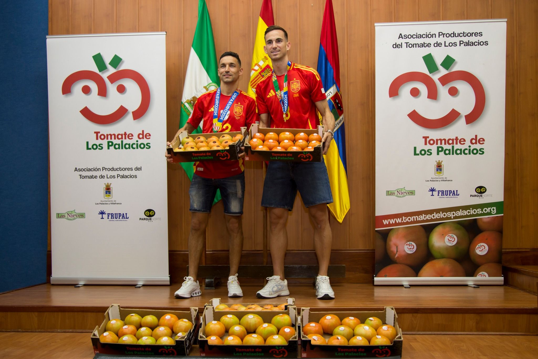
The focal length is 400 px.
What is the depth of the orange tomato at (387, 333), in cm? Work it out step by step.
Edges: (379, 327), (396, 336)
Actual size ≈ 9.3 cm
Size in the image = √((396 − 379)² + (336 − 327)²) = 19 px
Distance = focal length × actual size ÷ size in the image = 400 × 9.3 ÷ 19 = 195.8 cm
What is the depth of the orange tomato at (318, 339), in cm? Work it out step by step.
Edges: (307, 335), (326, 344)
Actual size ≈ 9.8 cm
Size in the image = √((326 − 307)² + (344 − 335)²) = 21 px
Distance = focal length × actual size ÷ size in the image = 400 × 9.8 ÷ 21 = 186.7 cm
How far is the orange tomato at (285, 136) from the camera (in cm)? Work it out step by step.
Edges: (278, 137), (294, 136)
Actual size ≈ 9.6 cm
Size in the image = √((294 − 278)² + (137 − 136)²) = 16 px
Distance = focal length × actual size ÷ size in the image = 400 × 9.6 ÷ 16 = 240.0 cm
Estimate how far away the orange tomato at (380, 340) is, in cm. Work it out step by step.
Edges: (369, 342), (391, 342)
Actual size ≈ 9.8 cm
Size in the image = 391 − 369 = 22 px
Distance = focal length × actual size ÷ size in the image = 400 × 9.8 ÷ 22 = 178.2 cm
